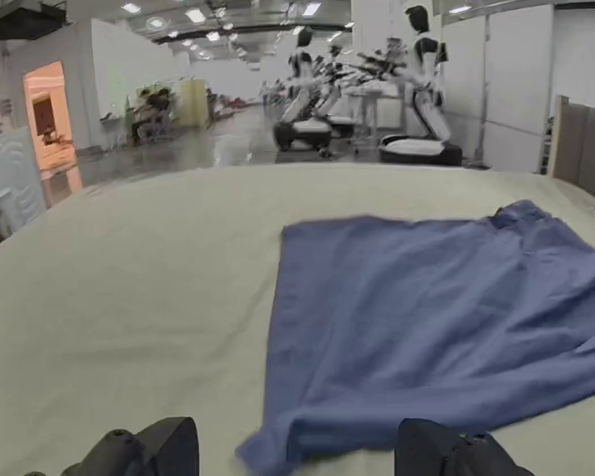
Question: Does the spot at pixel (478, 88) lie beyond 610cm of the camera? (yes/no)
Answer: No.

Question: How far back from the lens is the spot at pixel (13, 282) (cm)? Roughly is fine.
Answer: 46cm.

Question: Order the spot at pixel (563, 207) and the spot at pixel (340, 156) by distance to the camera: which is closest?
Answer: The spot at pixel (563, 207).

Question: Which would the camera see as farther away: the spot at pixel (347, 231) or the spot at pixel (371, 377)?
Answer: The spot at pixel (347, 231).

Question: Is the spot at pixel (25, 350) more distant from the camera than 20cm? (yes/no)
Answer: Yes.

